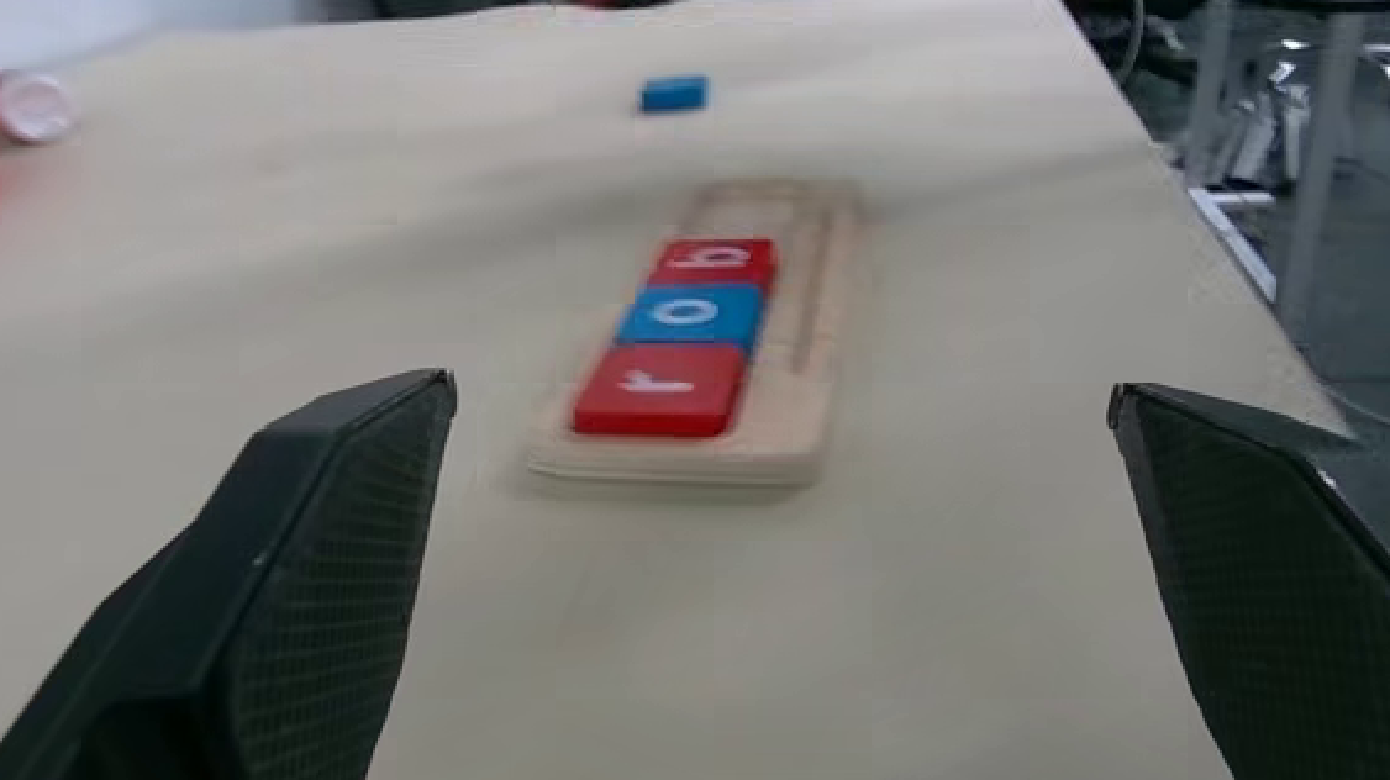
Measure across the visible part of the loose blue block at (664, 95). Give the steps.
True size ≈ 3.0 cm
Opposite edges: (637, 98), (708, 91)
Size in the image = sqrt((708 - 637)^2 + (98 - 91)^2) = 71 px
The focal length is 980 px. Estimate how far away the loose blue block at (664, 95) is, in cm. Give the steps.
Depth = focal length * true size / size in the image = 980 * 3.0 / 71 = 41.4 cm
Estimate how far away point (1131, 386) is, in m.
0.097
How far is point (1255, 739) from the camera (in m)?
0.074
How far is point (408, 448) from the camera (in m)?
0.085
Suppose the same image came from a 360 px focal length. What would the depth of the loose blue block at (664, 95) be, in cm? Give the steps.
Depth = focal length * true size / size in the image = 360 * 3.0 / 71 = 15.2 cm
